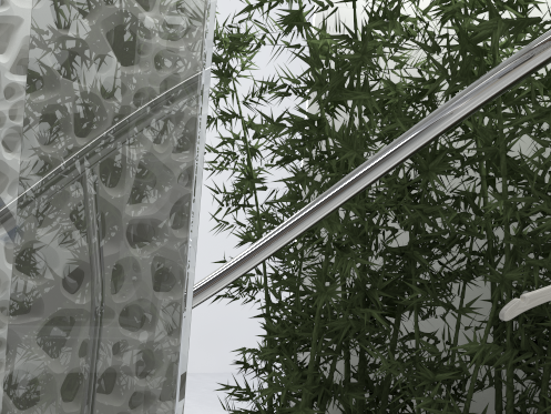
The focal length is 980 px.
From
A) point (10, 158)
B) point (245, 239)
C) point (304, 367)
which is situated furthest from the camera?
point (245, 239)

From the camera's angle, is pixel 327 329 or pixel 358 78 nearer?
pixel 358 78

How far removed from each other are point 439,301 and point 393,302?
423 millimetres

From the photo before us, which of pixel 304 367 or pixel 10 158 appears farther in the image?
pixel 304 367

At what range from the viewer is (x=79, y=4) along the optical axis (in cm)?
153

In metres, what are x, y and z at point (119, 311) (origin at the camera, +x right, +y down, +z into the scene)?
(-0.25, 0.17, 1.58)

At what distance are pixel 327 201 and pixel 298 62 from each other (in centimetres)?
802

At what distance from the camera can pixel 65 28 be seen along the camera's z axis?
1515mm

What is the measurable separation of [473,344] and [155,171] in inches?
96.9

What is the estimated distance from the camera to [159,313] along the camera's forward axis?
1624mm

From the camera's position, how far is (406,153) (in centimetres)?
248

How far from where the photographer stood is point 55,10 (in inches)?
59.2

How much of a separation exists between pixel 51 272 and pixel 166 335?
237 millimetres

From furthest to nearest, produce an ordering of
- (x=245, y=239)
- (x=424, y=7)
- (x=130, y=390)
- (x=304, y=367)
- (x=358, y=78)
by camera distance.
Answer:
(x=245, y=239)
(x=424, y=7)
(x=304, y=367)
(x=358, y=78)
(x=130, y=390)

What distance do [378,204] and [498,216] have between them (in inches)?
20.1

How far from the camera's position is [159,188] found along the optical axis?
162 cm

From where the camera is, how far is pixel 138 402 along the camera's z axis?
1.60 metres

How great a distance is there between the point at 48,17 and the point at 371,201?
3.18m

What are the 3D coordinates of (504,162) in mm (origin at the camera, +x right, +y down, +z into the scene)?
(903, -173, 3933)

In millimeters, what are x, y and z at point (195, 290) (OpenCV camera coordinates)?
(-238, 248, 2914)

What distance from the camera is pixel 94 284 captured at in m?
1.55

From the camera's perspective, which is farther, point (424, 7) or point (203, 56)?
point (424, 7)

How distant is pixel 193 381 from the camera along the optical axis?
9281 mm
